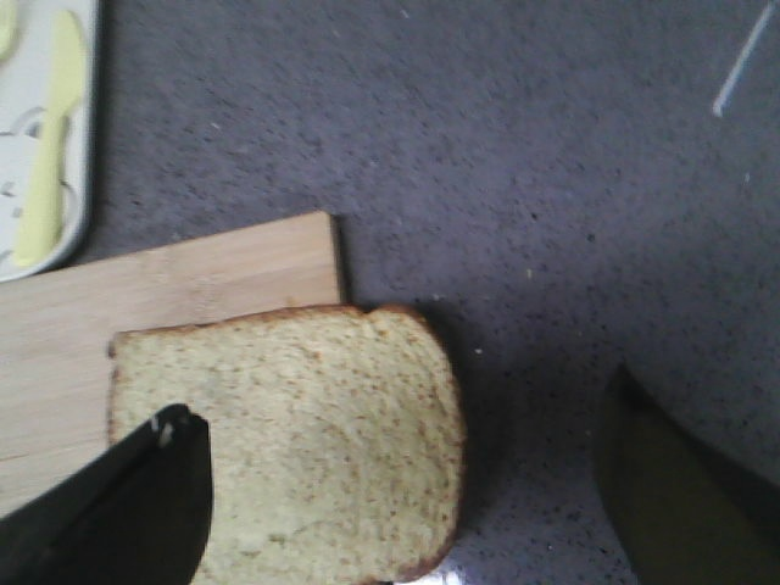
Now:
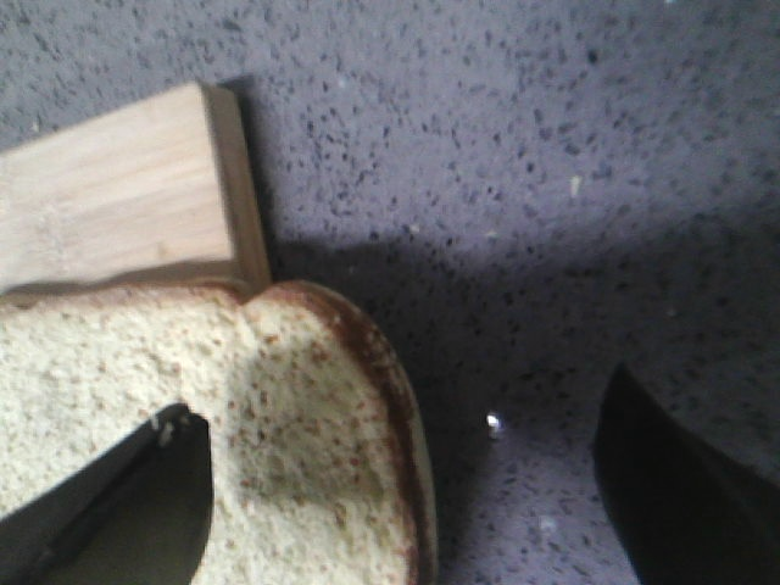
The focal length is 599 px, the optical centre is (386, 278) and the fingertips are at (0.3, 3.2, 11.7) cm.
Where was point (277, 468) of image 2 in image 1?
[382, 405]
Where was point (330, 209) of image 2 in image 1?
[389, 285]
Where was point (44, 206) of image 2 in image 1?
[198, 277]
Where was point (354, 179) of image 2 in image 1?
[405, 270]
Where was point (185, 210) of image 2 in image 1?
[309, 278]
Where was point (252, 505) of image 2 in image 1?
[365, 430]
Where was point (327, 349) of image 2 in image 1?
[416, 336]
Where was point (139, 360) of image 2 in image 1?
[292, 350]
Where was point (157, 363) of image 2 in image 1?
[305, 352]
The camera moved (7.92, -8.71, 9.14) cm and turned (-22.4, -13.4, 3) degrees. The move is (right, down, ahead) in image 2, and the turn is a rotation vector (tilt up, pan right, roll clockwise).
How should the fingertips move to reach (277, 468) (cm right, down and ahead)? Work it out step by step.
Match in image 1: (382, 405)
Lens distortion: small
Without the rotation = (382, 405) rotated by (22.4, 13.4, -3) degrees = (526, 163)
Disparity in y = 163 - 468 = -305 px
Pixels from centre = 163 - 278 = -115 px
Depth = (focal length * move down - pixels from centre * move ahead) / disparity = (599 * (-8.71) - (-115) * 9.14) / (-305) = (-5217.29 - (-1051.1)) / (-305) = -4166.19 / (-305) = 13.7 cm
Right of the camera = (x - centre x) * depth / focal length = (277 - 386) * 13.7 / 599 = -2.5 cm
Down from the camera = (y - centre y) * depth / focal length = (468 - 278) * 13.7 / 599 = 4.3 cm
From the fingertips = (right, down, depth) - fingertips = (-2.5, 4.3, 13.7) - (0.3, 3.2, 11.7) = (-2.8, 1.1, 2.0) cm
Between the fingers? no
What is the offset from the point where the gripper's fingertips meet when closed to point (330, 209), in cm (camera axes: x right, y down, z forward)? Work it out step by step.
Match in image 1: (389, 285)
Lens distortion: small
Without the rotation = (389, 285) rotated by (22.4, 13.4, -3) degrees = (533, 30)
Disparity in x = 533 - 330 = 203 px
Pixels from centre = 533 - 386 = 147 px
Depth = (focal length * move right - pixels from centre * move ahead) / disparity = (599 * 7.92 - 147 * 9.14) / 203 = (4744.08 - 1343.58) / 203 = 3400.5 / 203 = 16.8 cm
Right of the camera = (x - centre x) * depth / focal length = (330 - 386) * 16.8 / 599 = -1.6 cm
Down from the camera = (y - centre y) * depth / focal length = (209 - 278) * 16.8 / 599 = -1.9 cm
From the fingertips = (right, down, depth) - fingertips = (-1.6, -1.9, 16.8) - (0.3, 3.2, 11.7) = (-1.9, -5.1, 5.1) cm
Between the fingers? no
